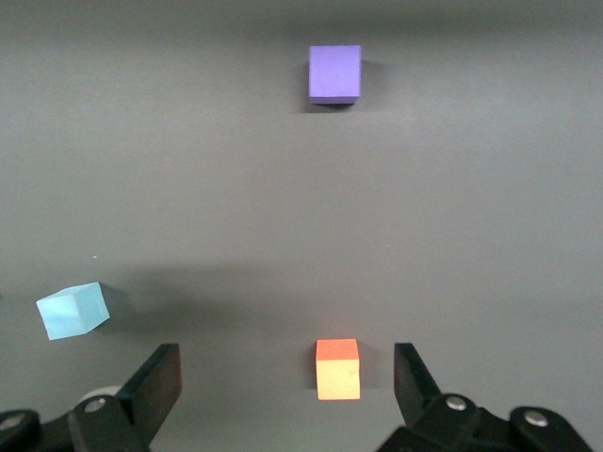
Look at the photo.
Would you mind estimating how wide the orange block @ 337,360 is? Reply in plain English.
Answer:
It measures about 5.9 centimeters.
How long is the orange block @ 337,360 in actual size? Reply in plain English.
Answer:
It comes to about 8.4 centimeters.
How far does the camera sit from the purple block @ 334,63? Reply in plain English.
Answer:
Roughly 44.5 centimeters from the viewpoint.
